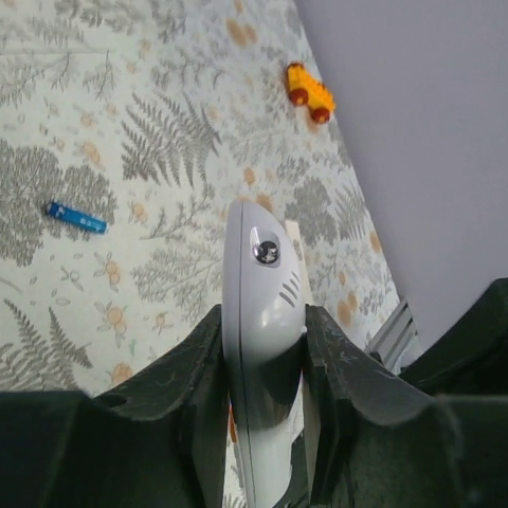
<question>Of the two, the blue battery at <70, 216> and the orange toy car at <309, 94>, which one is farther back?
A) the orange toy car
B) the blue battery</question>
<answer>A</answer>
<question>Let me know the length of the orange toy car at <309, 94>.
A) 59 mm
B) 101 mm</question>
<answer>B</answer>
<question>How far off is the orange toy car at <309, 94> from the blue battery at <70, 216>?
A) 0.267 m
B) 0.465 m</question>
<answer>B</answer>
